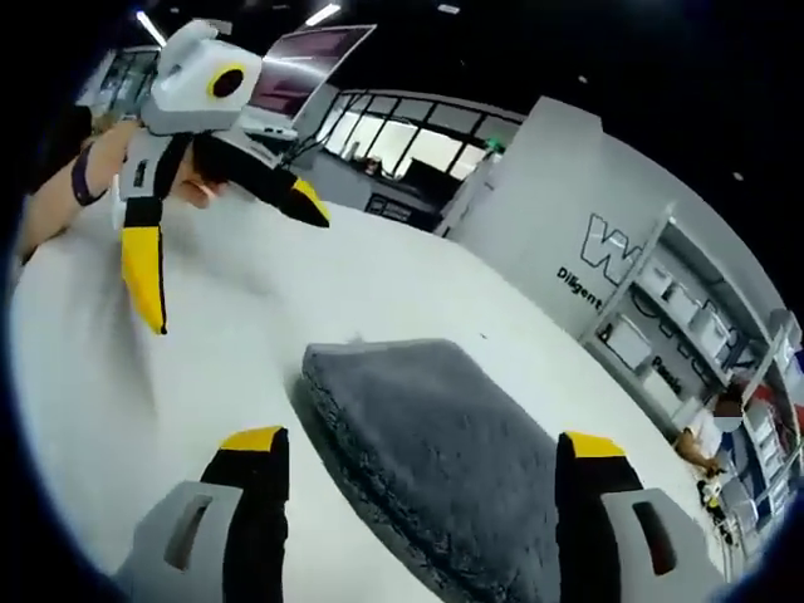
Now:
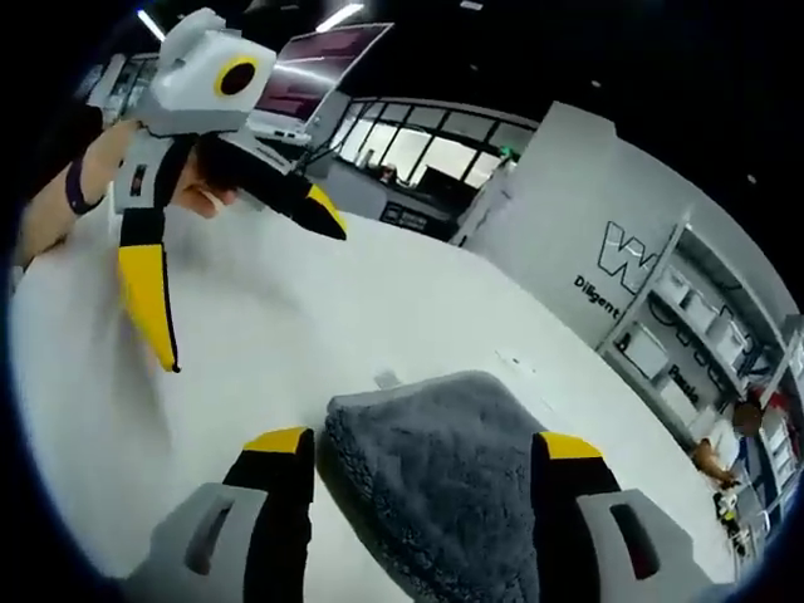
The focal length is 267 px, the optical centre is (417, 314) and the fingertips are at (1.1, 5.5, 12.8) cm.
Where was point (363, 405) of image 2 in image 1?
[336, 354]
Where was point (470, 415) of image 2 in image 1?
[433, 375]
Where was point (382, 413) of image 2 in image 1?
[353, 363]
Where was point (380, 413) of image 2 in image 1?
[350, 363]
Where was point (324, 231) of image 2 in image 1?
[308, 220]
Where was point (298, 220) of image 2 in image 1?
[284, 210]
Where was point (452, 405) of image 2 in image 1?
[418, 364]
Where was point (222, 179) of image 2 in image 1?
[216, 173]
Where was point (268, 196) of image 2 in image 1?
[257, 188]
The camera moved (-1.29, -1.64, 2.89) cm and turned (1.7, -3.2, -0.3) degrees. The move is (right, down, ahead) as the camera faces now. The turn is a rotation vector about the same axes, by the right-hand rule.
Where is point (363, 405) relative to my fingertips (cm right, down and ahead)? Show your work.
In image 1: (336, 354)
Lens distortion: small
With the camera's turn undone = (336, 354) rotated by (-1.7, 3.2, 0.3) degrees = (351, 361)
Parallax in y = 361 - 405 = -44 px
Pixels from centre = 361 - 314 = 47 px
Depth = (focal length × move down - pixels from centre × move ahead) / parallax = (267 × (-1.64) - 47 × 2.89) / (-44) = (-437.88 - 135.83) / (-44) = -573.71 / (-44) = 13.0 cm
Right of the camera ≈ -2.8 cm
Down from the camera ≈ 4.7 cm
Offset = (right, down, depth) - fingertips = (-2.8, 4.7, 13.0) - (1.1, 5.5, 12.8) = (-3.9, -0.8, 0.2) cm
If I closed now, would that point be between the fingertips? maybe
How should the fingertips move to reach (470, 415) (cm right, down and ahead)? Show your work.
In image 1: (433, 375)
Lens distortion: too large to triangulate
Depth by eye ≈ 17.4 cm
Right of the camera ≈ 3.7 cm
Down from the camera ≈ 7.1 cm
Offset = (right, down, depth) - fingertips = (3.7, 7.1, 17.4) - (1.1, 5.5, 12.8) = (2.6, 1.6, 4.6) cm
If I closed now, would that point be between the fingertips? no
